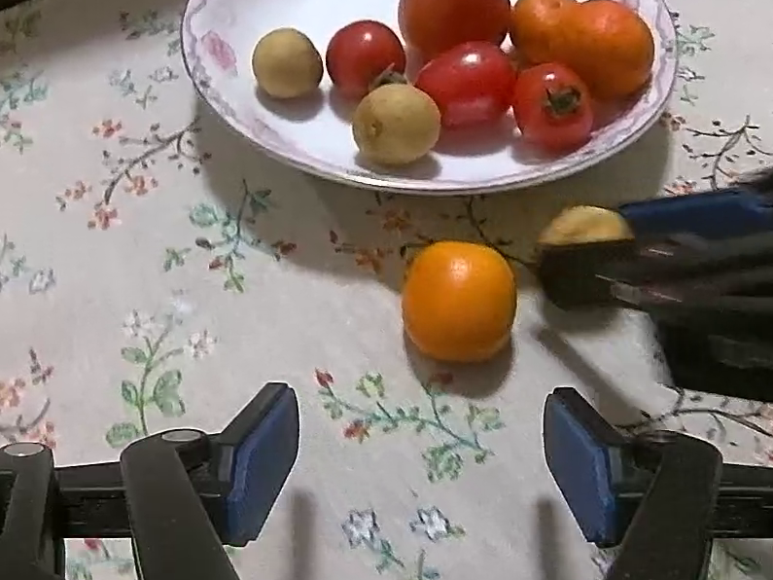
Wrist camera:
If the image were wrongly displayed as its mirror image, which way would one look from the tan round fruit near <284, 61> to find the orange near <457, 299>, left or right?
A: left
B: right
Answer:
A: left
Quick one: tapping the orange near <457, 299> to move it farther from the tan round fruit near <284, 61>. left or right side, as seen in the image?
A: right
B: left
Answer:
B: left
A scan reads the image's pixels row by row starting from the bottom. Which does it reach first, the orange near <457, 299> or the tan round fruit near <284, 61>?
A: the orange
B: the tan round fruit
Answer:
A: the orange
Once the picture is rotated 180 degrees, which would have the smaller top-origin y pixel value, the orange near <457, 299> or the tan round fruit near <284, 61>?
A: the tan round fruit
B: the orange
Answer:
B: the orange
